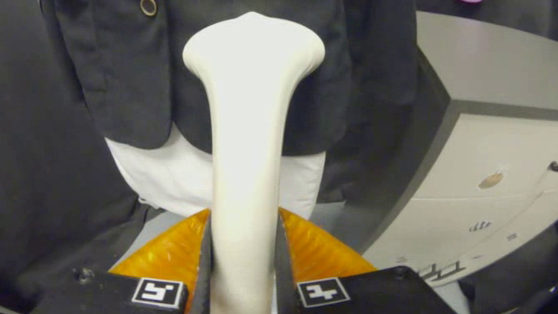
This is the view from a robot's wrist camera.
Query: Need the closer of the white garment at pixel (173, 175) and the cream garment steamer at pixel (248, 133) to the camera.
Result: cream garment steamer
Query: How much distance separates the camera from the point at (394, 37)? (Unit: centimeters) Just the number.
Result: 23.6
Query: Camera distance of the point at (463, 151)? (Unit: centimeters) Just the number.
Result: 25.5
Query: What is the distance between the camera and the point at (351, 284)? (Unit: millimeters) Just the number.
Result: 77
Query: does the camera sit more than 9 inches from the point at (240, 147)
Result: Nope.
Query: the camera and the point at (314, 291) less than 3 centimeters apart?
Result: Nope.
